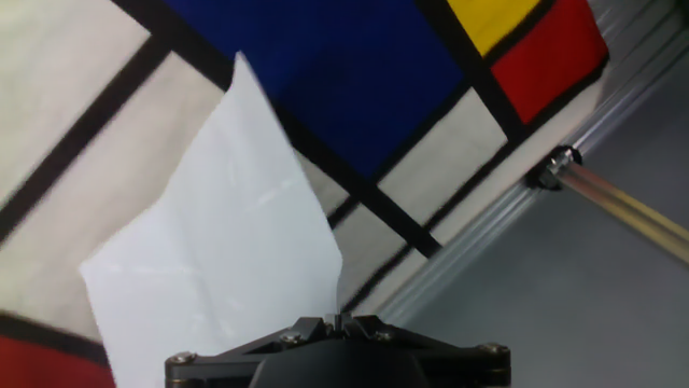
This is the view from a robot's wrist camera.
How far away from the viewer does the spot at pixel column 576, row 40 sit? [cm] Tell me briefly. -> 57.1 centimetres.
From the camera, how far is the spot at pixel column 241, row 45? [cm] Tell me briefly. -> Roughly 41.9 centimetres.
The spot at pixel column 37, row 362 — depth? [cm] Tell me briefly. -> Its depth is about 49.6 centimetres.
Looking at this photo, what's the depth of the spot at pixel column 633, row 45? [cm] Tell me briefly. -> The spot at pixel column 633, row 45 sits about 61.6 centimetres away.
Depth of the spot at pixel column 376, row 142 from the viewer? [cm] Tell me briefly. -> Somewhere near 52.9 centimetres.
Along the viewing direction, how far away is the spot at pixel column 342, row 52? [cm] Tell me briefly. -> The depth is 46.0 centimetres.
